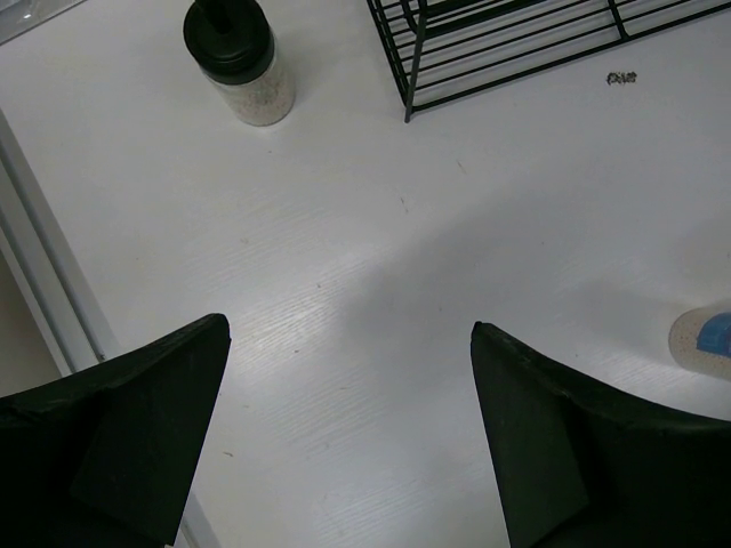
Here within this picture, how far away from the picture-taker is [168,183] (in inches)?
16.87

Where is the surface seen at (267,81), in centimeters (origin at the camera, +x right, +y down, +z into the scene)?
(-7.8, -15.8, 35.8)

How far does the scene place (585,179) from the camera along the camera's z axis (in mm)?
420

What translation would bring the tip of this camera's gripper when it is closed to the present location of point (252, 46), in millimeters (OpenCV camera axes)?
(-75, -184, 172)

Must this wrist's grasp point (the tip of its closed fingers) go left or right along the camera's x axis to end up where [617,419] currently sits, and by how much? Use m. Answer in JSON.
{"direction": "right", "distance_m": 0.044}

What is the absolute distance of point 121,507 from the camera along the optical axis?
0.088 metres

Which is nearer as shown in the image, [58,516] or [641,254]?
[58,516]

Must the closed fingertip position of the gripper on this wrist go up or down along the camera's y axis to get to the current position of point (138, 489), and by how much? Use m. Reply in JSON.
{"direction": "down", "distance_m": 0.028}

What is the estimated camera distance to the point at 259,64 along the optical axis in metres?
0.332

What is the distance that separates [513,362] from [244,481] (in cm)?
38.8

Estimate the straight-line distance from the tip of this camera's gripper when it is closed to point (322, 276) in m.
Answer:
0.277

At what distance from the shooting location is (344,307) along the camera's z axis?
42.2 centimetres

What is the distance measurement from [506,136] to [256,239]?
256mm

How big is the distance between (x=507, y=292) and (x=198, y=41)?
1.076 feet

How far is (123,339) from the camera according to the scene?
16.77 inches

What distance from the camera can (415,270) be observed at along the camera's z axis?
422 mm

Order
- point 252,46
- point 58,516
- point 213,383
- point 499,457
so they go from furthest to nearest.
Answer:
point 252,46 > point 213,383 > point 499,457 > point 58,516

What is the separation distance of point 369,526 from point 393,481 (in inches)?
1.92

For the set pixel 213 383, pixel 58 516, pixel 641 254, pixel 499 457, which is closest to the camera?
pixel 58 516

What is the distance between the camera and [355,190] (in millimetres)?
425

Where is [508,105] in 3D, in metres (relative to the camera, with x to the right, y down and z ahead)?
(0.136, -0.164, 0.423)

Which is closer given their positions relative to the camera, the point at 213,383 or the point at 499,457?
the point at 499,457

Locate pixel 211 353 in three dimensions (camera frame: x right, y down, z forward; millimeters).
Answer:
(-47, 23, 137)

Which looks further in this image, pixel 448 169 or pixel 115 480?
pixel 448 169

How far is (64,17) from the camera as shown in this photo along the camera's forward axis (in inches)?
17.12

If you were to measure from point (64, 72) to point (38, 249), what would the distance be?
175 millimetres

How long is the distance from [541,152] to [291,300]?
27.4 cm
